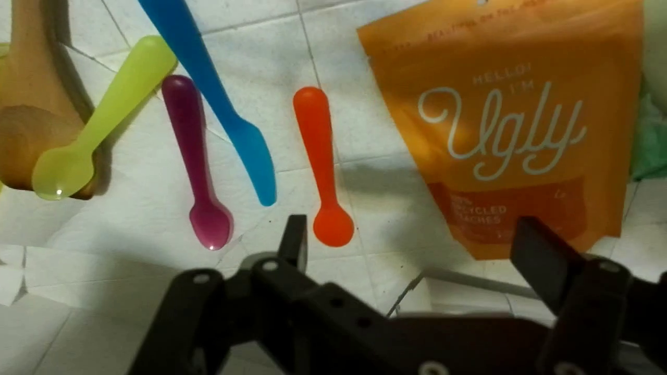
Point to the orange spoon. Answer "unknown" if you can't see it. Answer: (322, 157)
Find a blue knife. Give the pixel, then the depth in cm. Answer "unknown" if you can't see it. Answer: (209, 89), 24.5 cm
What's the camera depth reading for the purple spoon (cm)? Just the number. Answer "unknown" if you can't see it. Answer: 27.5
Say which is nearer to the lens: point (633, 257) or point (595, 272). Answer: point (595, 272)
From this vantage point, how far off is the yellow-green spoon (cm)? Just the number. Answer "unknown" if you can't see it. Answer: 25.5
Point (490, 136) is how far from the camera (cm)? Just the number. Answer: 22.7
